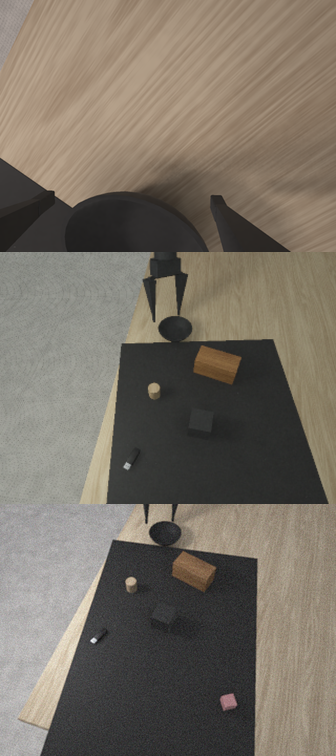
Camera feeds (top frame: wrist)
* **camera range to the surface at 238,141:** 13.6 cm
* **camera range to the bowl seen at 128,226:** 17.5 cm
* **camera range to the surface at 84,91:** 14.8 cm
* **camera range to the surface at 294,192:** 13.9 cm
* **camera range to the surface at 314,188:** 13.5 cm
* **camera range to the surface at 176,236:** 16.7 cm
